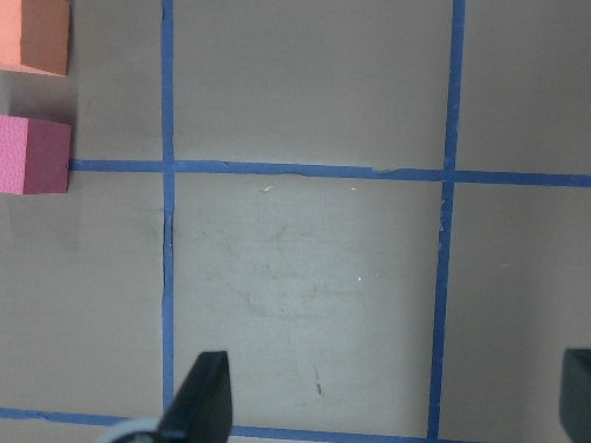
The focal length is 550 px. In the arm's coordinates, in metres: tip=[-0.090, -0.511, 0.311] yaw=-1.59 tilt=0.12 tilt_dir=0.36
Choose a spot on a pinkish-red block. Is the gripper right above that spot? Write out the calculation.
Pinkish-red block: pixel (18, 153)
Going straight down, the gripper lands at: (393, 237)
Error right in the picture ≈ -0.286 m
Error up in the picture ≈ 0.075 m
Picture right, in the arm's axes = (cos(yaw), sin(yaw)) = (cos(-1.59), sin(-1.59)) = (-0.019, -1.000)
Picture up, in the arm's axes = (-sin(yaw), cos(yaw)) = (1.000, -0.019)
Move = error right * picture right + error up * picture up = -0.286 * (-0.019, -1.000) + 0.075 * (1.000, -0.019) = (0.080, 0.285) m
Goal = tip + move = (-0.090, -0.511) + (0.080, 0.285) = (-0.010, -0.226) m
Length of the move = sqrt(0.080^2 + 0.285^2) = 0.296 m
Lined up (within 0.02 m)? 0.296 >= 0.02, so no
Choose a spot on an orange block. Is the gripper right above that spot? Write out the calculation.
Orange block: pixel (15, 26)
Going straight down, the gripper lands at: (393, 237)
Error right in the picture ≈ -0.280 m
Error up in the picture ≈ 0.170 m
Picture right, in the arm's axes = (cos(yaw), sin(yaw)) = (cos(-1.59), sin(-1.59)) = (-0.019, -1.000)
Picture up, in the arm's axes = (-sin(yaw), cos(yaw)) = (1.000, -0.019)
Move = error right * picture right + error up * picture up = -0.280 * (-0.019, -1.000) + 0.170 * (1.000, -0.019) = (0.175, 0.277) m
Goal = tip + move = (-0.090, -0.511) + (0.175, 0.277) = (0.085, -0.234) m
Length of the move = sqrt(0.175^2 + 0.277^2) = 0.328 m
Lined up (within 0.02 m)? 0.328 >= 0.02, so no
